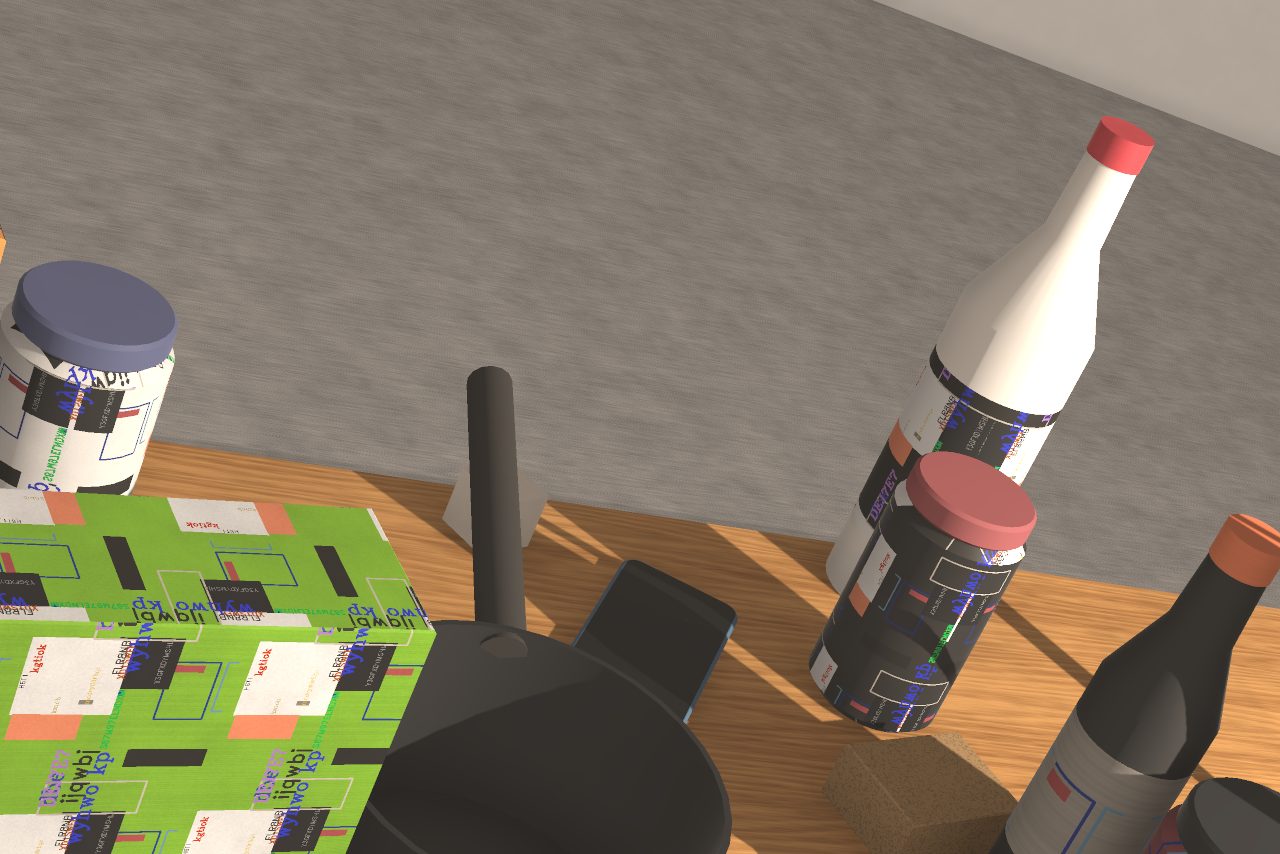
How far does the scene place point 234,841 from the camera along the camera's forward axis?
0.769 m

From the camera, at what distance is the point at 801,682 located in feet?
3.995

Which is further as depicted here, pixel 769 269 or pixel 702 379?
pixel 769 269

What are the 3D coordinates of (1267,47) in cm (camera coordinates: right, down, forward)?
(120.4, -72.8, 448.2)

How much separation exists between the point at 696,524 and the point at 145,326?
1.233 feet

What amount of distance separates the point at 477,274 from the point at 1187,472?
3.333 feet

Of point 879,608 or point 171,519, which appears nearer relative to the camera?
point 171,519

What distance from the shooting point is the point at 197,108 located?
9.735 ft

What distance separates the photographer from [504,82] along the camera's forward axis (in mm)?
3421

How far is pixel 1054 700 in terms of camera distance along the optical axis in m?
1.298

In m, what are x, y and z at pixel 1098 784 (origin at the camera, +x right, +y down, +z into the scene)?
(0.206, 0.161, 1.050)

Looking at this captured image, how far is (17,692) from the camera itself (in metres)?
0.692

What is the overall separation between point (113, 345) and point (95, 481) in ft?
0.237

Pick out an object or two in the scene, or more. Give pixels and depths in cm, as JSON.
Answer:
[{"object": "bottle", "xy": [1147, 712], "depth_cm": 103.1}]

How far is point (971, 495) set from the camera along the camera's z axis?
1.160m

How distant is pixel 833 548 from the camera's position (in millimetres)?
1327

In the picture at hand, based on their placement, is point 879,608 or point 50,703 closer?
point 50,703

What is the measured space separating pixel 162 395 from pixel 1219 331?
9.248 feet
